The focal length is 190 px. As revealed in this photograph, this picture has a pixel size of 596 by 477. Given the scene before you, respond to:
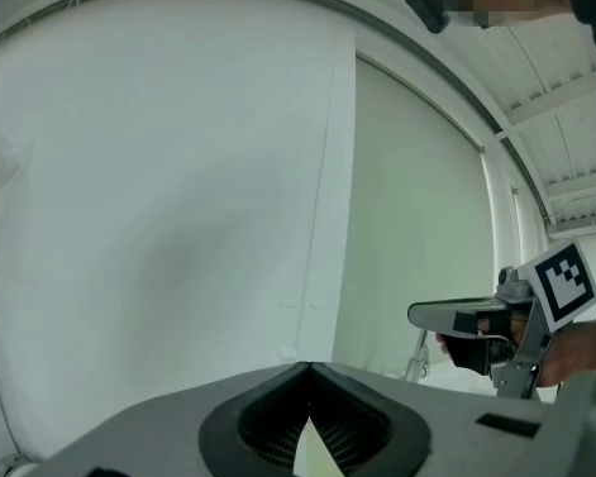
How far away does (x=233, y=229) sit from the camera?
411 mm

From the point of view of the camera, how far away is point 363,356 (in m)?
0.607

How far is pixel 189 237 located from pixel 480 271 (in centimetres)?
162.8

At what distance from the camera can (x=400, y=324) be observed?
0.684 meters

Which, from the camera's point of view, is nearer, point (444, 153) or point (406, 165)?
point (406, 165)

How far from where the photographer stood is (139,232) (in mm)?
352

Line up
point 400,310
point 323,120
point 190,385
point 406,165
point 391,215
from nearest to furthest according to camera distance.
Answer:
point 190,385, point 323,120, point 400,310, point 391,215, point 406,165

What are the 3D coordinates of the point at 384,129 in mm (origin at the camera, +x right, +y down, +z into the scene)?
(437, -582, 898)

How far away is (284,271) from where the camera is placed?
1.387 feet

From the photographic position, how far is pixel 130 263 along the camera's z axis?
1.091 feet

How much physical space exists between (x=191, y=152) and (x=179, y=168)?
0.170 ft

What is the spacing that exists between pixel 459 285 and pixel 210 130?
4.411 ft

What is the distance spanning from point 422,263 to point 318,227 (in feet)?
2.097

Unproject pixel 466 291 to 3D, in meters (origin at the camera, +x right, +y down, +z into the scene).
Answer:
(1.023, 0.290, 0.888)

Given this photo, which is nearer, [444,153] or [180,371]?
[180,371]

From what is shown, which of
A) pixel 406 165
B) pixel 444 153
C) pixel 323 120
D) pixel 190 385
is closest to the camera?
pixel 190 385

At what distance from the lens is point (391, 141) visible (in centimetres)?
89.7

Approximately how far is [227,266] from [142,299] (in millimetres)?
197

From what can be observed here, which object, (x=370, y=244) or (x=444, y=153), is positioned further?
(x=444, y=153)

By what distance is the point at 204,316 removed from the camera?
1.161 feet

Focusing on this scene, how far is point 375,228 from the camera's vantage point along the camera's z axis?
0.742 m

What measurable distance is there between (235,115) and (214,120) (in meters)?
0.059

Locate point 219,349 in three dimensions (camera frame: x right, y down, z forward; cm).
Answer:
(-17.0, 23.0, 34.6)
